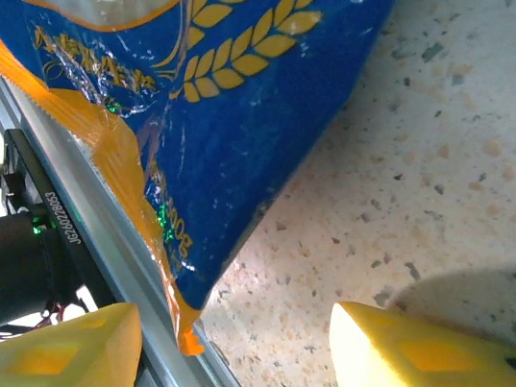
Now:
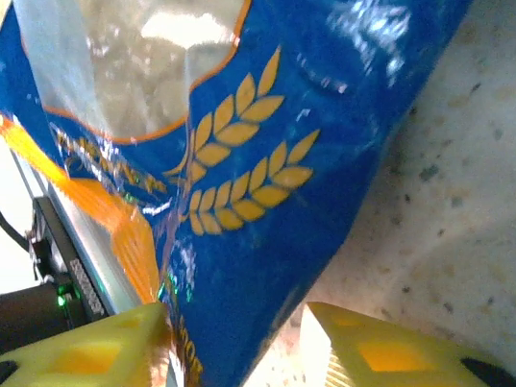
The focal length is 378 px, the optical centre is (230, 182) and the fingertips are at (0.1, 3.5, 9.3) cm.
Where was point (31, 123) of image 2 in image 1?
[4, 25]
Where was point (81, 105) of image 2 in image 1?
out of view
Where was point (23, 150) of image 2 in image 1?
out of view
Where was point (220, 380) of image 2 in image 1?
[208, 251]
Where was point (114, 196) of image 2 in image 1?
[96, 105]
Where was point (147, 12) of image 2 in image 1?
out of view
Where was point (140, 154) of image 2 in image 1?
[129, 43]
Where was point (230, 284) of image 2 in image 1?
[226, 149]
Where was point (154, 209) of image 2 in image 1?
[140, 110]
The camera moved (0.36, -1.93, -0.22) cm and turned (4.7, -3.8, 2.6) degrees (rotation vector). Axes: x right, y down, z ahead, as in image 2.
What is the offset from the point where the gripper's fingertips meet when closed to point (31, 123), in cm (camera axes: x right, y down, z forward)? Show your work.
Match in image 1: (4, 25)
Lens distortion: small
Without the rotation = (4, 25) rotated by (-4.7, 3.8, -2.6) degrees = (37, 74)
Parallax in y = 74 - 123 = -49 px
Pixels from centre = 74 - 182 = -108 px
Depth = (focal length * move down - pixels from centre * move ahead) / parallax = (378 * (-1.93) - (-108) * (-0.22)) / (-49) = (-729.54 - 23.76) / (-49) = -753.3 / (-49) = 15.4 cm
Right of the camera = (x - centre x) * depth / focal length = (31 - 230) * 15.4 / 378 = -8.1 cm
Down from the camera = (y - centre y) * depth / focal length = (123 - 182) * 15.4 / 378 = -2.4 cm
Offset = (right, down, depth) - fingertips = (-8.1, -2.4, 15.4) - (0.1, 3.5, 9.3) = (-8.2, -5.9, 6.1) cm
Would the fingertips close on that exact spot? no
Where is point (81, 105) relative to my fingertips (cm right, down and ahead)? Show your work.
Match in image 1: out of view, so can't triangulate
Depth by eye ~ 11.4 cm
Right of the camera = (x - centre x) * depth / focal length = (81 - 230) * 11.4 / 378 = -4.5 cm
Down from the camera = (y - centre y) * depth / focal length = (105 - 182) * 11.4 / 378 = -2.3 cm
Offset = (right, down, depth) - fingertips = (-4.5, -2.3, 11.4) - (0.1, 3.5, 9.3) = (-4.6, -5.8, 2.1) cm
Would the fingertips close on that exact spot? no
